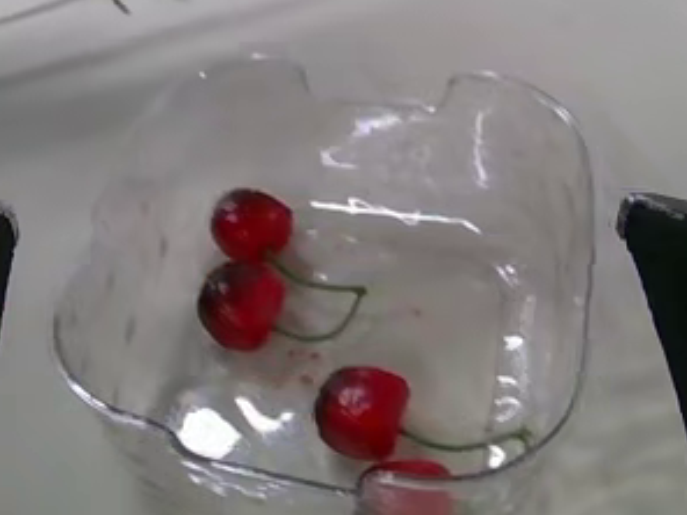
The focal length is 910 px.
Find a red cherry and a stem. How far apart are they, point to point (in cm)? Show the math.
Red cherry: pixel (242, 298), depth ≈ 33.0 cm
Stem: pixel (495, 441), depth ≈ 30.1 cm
Offset across the image ≈ 9.5 cm
Depth offset = 33.0 − 30.1 = 2.9 cm
Straight-line distance = √(offset across the image² + depth offset²) = √(9.5² + 2.9²) = 9.9 cm
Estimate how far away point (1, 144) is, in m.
0.442
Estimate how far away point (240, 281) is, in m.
0.334
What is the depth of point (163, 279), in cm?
37.3
